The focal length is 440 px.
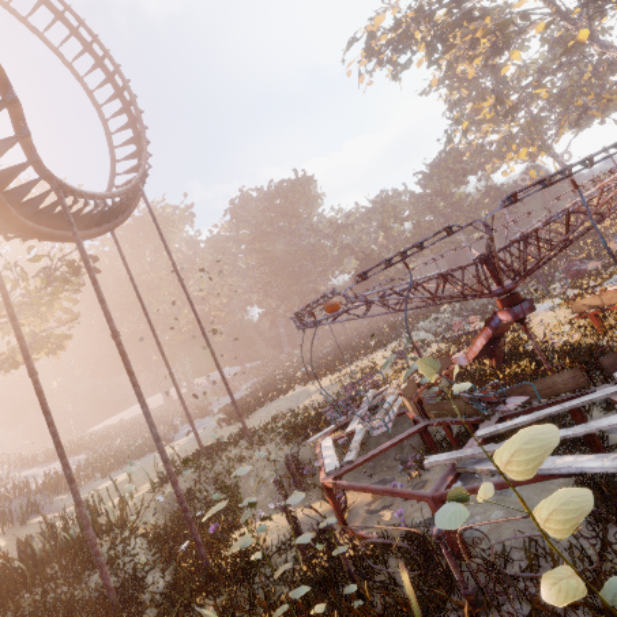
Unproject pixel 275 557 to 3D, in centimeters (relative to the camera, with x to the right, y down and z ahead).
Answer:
(-75, 513, 953)

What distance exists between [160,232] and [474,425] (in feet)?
45.4

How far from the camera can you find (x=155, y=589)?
34.1 ft

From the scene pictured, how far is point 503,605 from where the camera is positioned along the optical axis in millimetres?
5437

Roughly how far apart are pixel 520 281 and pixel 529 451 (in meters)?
7.99

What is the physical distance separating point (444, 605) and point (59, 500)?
84.3 feet

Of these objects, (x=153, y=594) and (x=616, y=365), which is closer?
(x=616, y=365)

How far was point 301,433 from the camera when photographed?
15621 mm

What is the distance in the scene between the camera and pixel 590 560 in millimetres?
5419

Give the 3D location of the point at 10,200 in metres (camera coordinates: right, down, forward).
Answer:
(-6.47, -2.34, 8.61)

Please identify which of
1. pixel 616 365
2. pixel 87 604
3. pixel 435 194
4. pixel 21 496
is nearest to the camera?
pixel 616 365

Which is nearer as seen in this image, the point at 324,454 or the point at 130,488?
the point at 324,454

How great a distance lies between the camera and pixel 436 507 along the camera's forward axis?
22.0ft

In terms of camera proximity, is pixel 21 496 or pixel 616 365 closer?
pixel 616 365

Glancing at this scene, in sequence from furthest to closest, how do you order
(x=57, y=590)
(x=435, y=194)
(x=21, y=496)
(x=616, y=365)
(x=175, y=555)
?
(x=435, y=194)
(x=21, y=496)
(x=175, y=555)
(x=57, y=590)
(x=616, y=365)

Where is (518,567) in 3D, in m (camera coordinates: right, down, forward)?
(2.51, 3.12, 5.95)

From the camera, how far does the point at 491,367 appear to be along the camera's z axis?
45.4 ft

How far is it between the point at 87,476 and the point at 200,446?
16.7 meters

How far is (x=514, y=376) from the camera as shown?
1189cm

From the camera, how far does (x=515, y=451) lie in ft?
12.0

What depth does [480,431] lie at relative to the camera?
8178mm

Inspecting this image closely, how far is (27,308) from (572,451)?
23066 millimetres

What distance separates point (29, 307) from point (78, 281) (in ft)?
21.2
